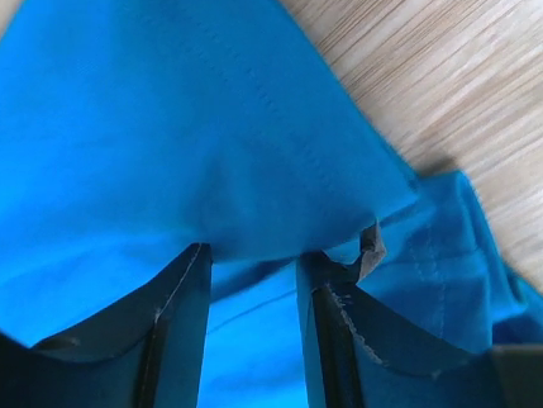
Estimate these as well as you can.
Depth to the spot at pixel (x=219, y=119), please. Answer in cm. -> 13.2 centimetres
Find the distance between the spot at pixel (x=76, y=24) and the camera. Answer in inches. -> 4.7 inches
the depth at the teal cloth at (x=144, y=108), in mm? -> 134 millimetres
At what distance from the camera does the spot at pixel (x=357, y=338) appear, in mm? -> 80 millimetres
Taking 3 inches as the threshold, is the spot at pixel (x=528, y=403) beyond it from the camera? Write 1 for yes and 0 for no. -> 0
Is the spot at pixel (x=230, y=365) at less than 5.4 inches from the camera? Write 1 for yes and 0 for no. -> 0
